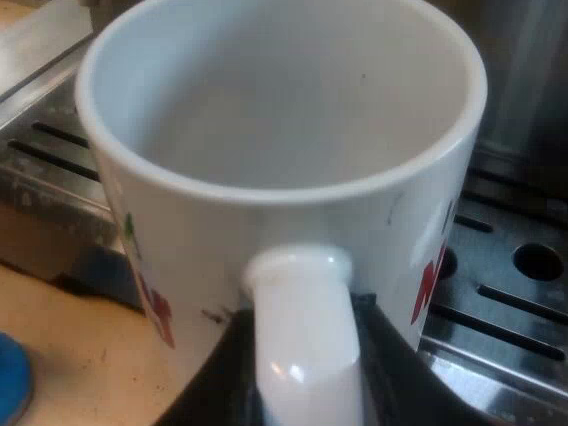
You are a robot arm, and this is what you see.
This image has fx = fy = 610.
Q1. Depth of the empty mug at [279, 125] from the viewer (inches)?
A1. 7.1 inches

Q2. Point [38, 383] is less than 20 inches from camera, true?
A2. Yes

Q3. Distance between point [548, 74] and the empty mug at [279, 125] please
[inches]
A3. 4.7 inches

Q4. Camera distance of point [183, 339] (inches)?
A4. 5.4 inches

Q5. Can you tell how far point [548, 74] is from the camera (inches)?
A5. 9.3 inches

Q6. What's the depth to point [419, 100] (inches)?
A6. 5.9 inches

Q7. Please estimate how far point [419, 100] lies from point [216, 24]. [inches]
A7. 2.1 inches

